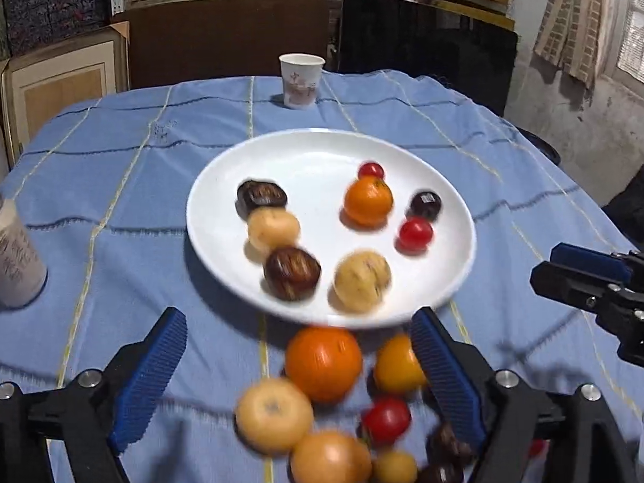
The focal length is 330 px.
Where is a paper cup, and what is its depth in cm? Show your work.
Pixel: (300, 79)
Edge pixels: (281, 82), (320, 78)
Size in the image = √((320 - 281)² + (82 - 78)²) = 39 px
Real size ≈ 6.2 cm
Depth = focal length · real size / size in the image = 330 · 6.2 / 39 = 52.5 cm
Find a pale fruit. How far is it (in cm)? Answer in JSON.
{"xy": [274, 414], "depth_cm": 15.3}
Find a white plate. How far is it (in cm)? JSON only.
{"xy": [319, 145], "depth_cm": 37.2}
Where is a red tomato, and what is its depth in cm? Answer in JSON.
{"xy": [386, 419], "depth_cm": 15.8}
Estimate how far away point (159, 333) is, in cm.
9.4
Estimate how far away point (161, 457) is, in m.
0.147
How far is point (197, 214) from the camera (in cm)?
26.2
